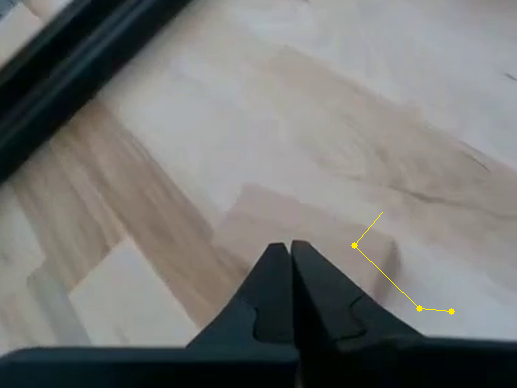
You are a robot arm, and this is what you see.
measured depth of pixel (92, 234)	226 millimeters
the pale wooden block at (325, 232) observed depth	178 millimeters
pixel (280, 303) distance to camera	73 millimeters
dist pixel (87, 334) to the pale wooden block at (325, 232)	124 millimeters
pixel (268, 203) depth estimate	195 millimeters
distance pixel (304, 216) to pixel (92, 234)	118 millimeters
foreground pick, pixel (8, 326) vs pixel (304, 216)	Pixel (304, 216)
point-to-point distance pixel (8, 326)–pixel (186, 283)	108 millimeters
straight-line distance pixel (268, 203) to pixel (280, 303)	123 millimeters
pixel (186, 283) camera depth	193 millimeters
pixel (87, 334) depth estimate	200 millimeters
